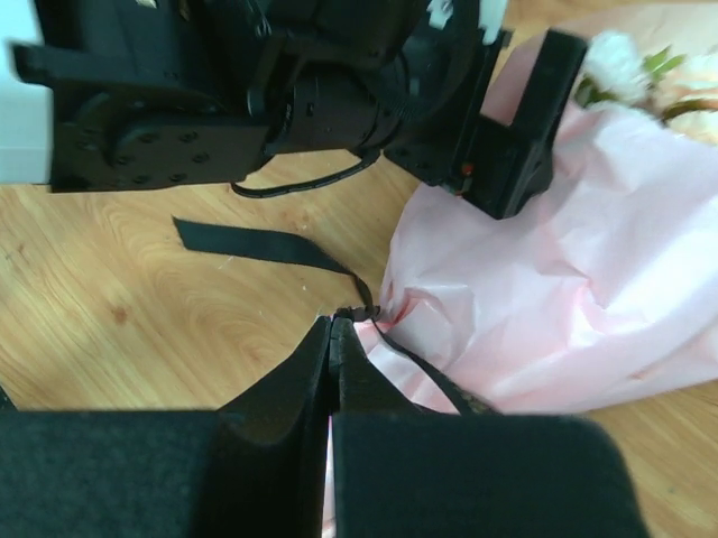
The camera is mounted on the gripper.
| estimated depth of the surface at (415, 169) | 0.30 m |
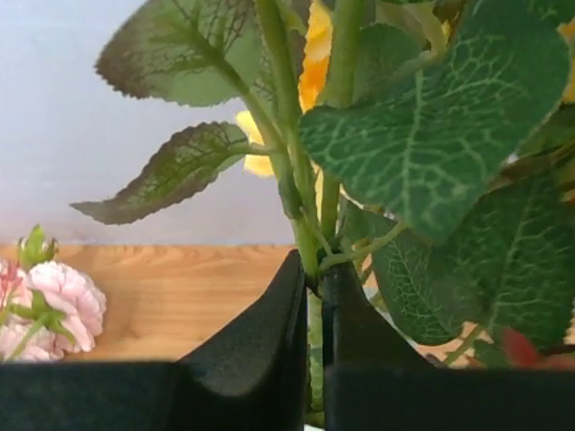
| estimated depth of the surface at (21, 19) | 0.36 m |
